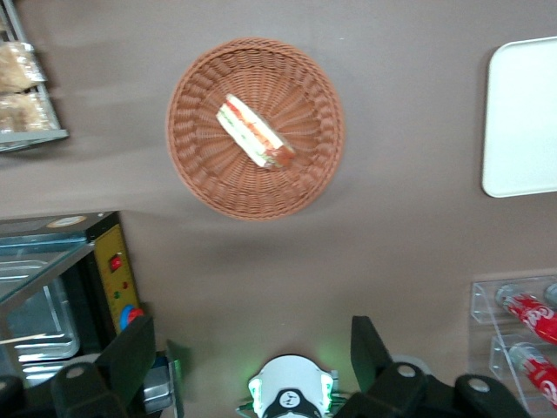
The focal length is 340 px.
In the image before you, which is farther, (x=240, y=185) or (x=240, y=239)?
(x=240, y=239)

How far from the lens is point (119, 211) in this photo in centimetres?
65.2

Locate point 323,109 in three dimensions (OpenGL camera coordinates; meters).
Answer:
(0.071, 0.173, -0.562)

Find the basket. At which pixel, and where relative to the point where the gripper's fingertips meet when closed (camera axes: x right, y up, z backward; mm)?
(205, 170), offset (-124, 131, -449)

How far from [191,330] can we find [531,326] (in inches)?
25.96

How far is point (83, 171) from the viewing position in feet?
2.06

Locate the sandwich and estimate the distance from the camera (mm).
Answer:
[255,132], 511 mm

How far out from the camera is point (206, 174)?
613 millimetres

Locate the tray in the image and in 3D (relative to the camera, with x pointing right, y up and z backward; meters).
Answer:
[526,114], at (0.433, 0.175, -0.592)

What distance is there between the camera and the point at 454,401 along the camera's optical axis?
0.319 ft

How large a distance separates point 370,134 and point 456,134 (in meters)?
0.16

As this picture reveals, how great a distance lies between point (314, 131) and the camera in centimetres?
59.2

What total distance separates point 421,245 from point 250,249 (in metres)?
0.34

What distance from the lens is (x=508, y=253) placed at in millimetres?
672

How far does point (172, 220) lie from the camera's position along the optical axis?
657 mm

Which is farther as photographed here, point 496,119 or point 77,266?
point 496,119

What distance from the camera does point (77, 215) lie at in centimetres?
63.2

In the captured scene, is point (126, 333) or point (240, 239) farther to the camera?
point (240, 239)

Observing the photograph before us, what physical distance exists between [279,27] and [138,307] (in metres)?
0.61

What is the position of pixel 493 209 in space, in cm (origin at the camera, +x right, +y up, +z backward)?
(41.0, 0.8, -64.5)
